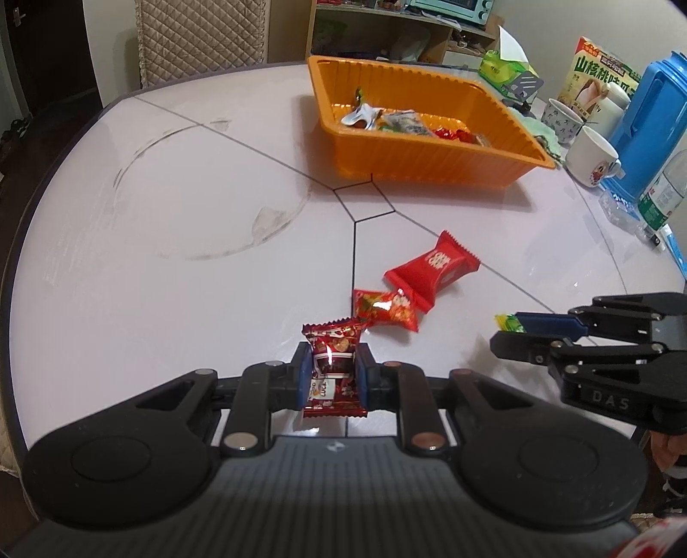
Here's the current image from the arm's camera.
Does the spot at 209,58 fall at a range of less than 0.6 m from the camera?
No.
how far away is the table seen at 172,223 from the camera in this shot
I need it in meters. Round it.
0.26 m or so.
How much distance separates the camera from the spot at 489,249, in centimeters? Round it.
About 30 cm.
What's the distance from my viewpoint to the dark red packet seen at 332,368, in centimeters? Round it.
Close to 15 cm.
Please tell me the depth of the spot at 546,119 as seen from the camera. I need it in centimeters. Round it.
Close to 49 cm.
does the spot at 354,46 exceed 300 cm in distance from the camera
No.
